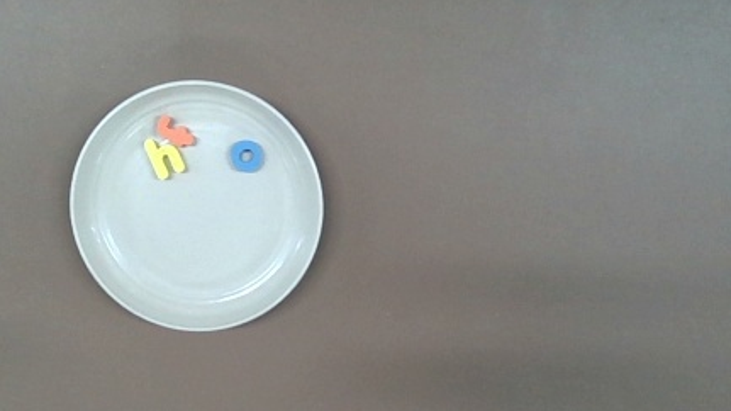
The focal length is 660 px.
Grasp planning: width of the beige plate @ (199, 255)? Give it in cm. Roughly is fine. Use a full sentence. In reality, the beige plate @ (199, 255) is 20 centimetres wide.
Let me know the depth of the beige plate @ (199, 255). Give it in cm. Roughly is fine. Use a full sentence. Looking through the camera, the beige plate @ (199, 255) is about 55 centimetres away.
